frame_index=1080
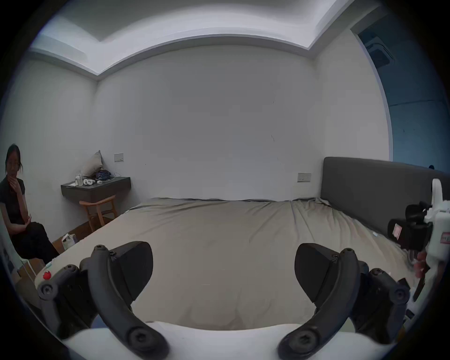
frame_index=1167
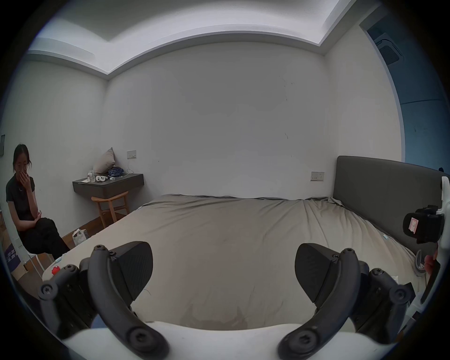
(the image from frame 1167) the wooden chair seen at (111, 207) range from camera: 93 cm
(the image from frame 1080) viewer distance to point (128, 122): 124 cm
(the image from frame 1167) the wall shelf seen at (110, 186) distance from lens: 94 cm
